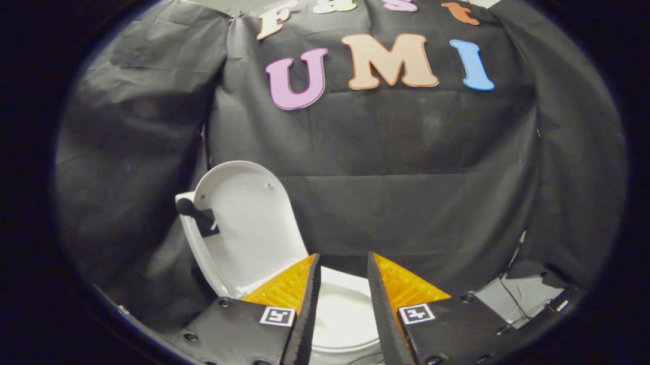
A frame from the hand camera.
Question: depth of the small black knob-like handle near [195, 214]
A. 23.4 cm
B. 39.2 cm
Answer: B

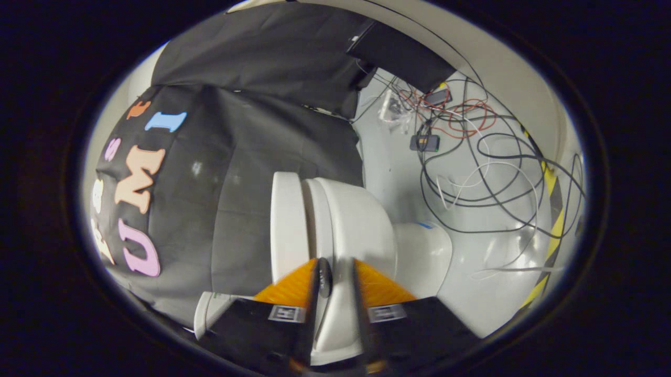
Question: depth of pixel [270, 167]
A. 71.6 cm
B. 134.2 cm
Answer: A

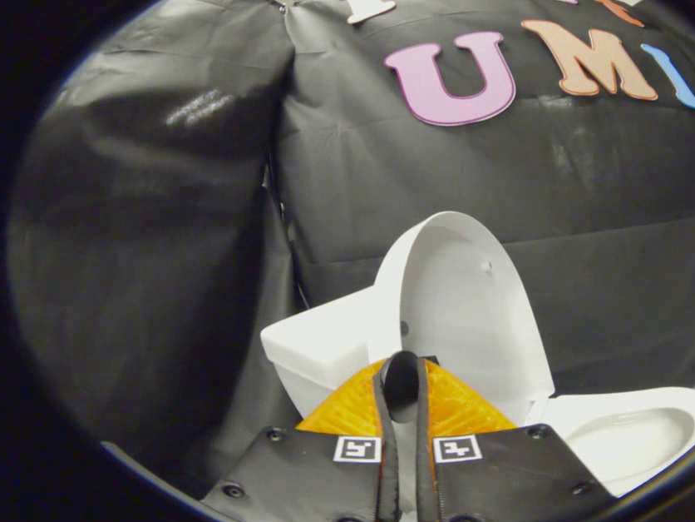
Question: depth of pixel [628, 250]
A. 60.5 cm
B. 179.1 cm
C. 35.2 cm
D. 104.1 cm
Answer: C

